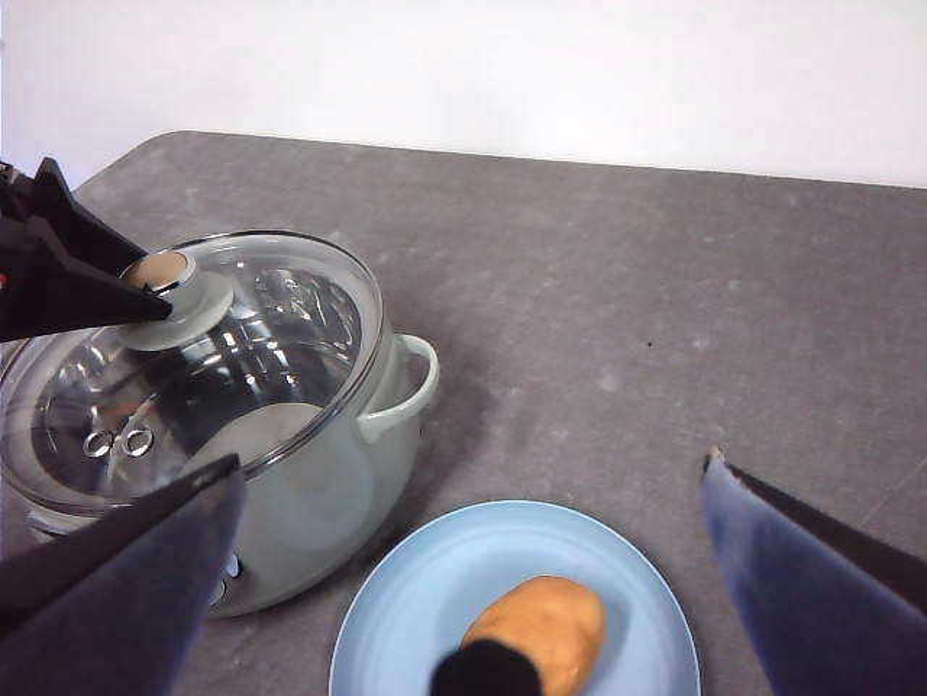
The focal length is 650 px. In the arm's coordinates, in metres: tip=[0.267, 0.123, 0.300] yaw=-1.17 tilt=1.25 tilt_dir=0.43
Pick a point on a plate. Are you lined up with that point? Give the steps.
Plate: pixel (419, 609)
Where the gripper would land, going straight down: below the picture
Gap right in the picture ≈ -0.054 m
Gap up in the picture ≈ 0.121 m
Picture right, in the arm's axes = (cos(yaw), sin(yaw)) = (cos(-1.17), sin(-1.17)) = (0.390, -0.921)
Picture up, in the arm's axes = (-sin(yaw), cos(yaw)) = (0.921, 0.390)
Move = gap right * picture right + gap up * picture up = -0.054 * (0.390, -0.921) + 0.121 * (0.921, 0.390) = (0.090, 0.097) m
Goal = tip + move = (0.267, 0.123) + (0.090, 0.097) = (0.357, 0.220) m
Distance to move = sqrt(0.090^2 + 0.097^2) = 0.132 m
Lined up (within 0.02 m)? 0.132 >= 0.02, so no
